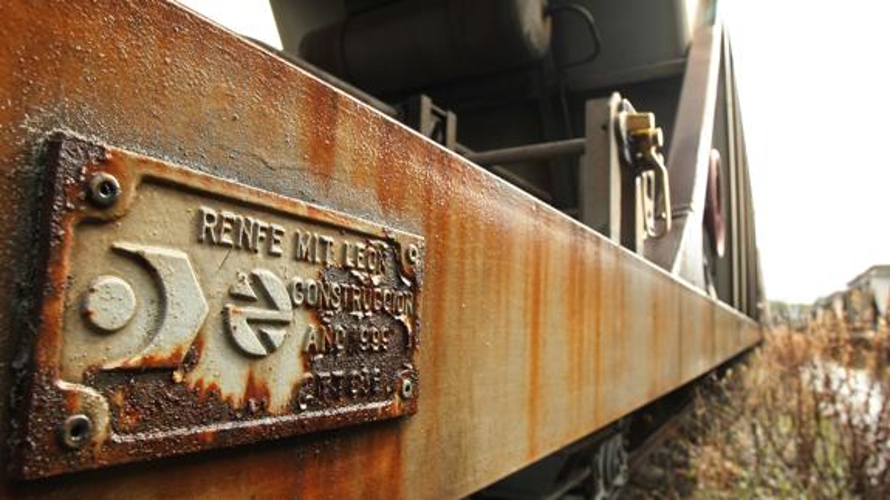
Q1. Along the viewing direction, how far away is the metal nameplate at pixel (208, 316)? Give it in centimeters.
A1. about 50 centimeters

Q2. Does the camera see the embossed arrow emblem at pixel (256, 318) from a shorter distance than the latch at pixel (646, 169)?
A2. yes

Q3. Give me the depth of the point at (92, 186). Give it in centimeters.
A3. about 45 centimeters

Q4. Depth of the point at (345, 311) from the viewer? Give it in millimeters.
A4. about 592 millimeters

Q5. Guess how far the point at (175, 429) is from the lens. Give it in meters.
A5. about 0.48 meters

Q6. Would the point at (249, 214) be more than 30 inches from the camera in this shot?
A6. no

